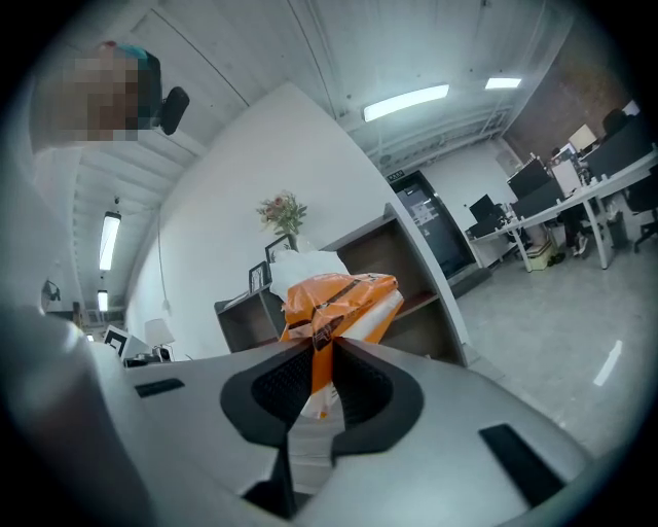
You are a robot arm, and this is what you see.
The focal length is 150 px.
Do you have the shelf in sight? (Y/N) Y.
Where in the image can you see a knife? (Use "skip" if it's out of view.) skip
